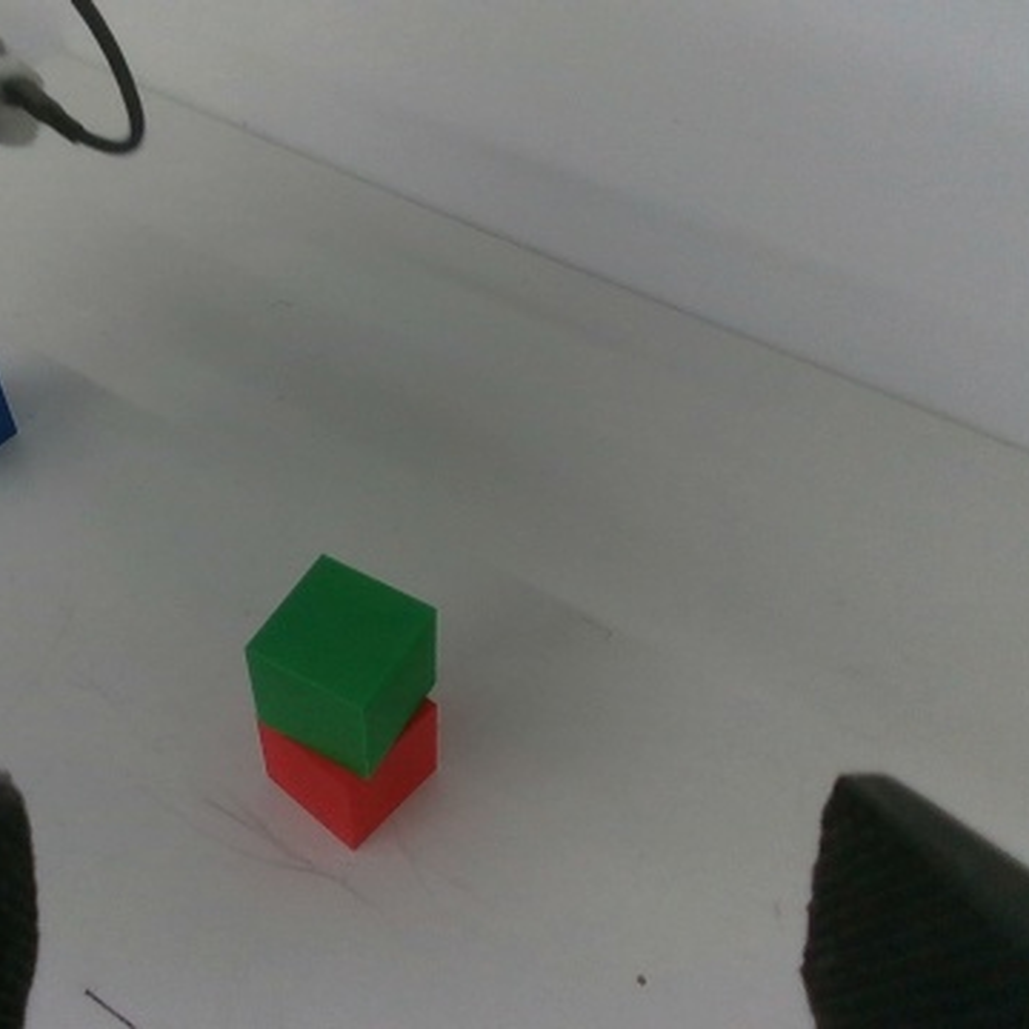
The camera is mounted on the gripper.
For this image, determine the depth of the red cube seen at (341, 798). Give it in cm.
~49.2 cm
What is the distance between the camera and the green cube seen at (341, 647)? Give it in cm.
~45.6 cm
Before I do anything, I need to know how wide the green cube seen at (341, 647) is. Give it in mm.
~64 mm
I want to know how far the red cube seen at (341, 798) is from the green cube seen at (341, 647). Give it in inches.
~2.8 in
